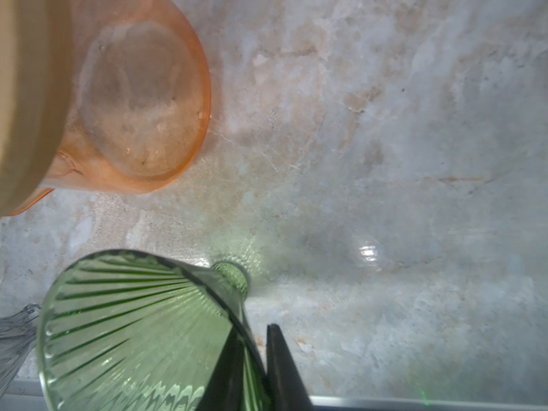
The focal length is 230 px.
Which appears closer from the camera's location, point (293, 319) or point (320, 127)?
point (320, 127)

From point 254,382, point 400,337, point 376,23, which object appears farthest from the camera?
point 400,337

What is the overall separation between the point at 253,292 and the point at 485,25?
177mm

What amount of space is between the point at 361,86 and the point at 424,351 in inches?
5.89

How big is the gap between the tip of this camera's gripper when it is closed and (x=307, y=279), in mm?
61

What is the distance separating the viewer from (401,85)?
0.123 m

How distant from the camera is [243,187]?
14.1 centimetres

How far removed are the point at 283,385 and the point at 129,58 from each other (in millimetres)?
175

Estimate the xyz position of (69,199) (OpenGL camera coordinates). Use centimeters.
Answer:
(-15.1, 0.4, -15.7)

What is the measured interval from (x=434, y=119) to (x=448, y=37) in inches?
1.37

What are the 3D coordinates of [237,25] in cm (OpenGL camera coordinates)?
(-2.1, 9.3, -12.6)

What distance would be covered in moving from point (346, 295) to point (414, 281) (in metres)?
0.039

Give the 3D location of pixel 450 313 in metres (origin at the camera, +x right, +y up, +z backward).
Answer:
(0.100, -0.058, -0.140)

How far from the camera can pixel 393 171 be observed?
130 millimetres

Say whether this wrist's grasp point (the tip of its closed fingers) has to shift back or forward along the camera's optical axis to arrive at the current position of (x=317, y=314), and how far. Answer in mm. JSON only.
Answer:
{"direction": "forward", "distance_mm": 56}

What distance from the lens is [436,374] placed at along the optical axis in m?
0.148

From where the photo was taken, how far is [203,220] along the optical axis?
0.485 ft

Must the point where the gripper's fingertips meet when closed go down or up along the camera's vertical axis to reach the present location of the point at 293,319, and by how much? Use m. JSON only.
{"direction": "down", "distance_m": 0.020}

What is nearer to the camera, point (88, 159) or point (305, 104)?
point (305, 104)

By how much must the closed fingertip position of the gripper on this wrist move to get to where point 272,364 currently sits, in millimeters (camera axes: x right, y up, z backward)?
(8, 5, 24)

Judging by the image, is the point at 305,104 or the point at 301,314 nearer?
the point at 305,104

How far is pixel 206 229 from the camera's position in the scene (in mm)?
149

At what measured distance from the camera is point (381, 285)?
142 millimetres

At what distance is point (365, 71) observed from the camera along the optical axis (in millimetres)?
123

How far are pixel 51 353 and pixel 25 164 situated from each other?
0.079 metres

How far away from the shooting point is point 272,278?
0.490 feet

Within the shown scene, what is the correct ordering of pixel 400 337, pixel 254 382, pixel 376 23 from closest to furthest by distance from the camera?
pixel 254 382, pixel 376 23, pixel 400 337
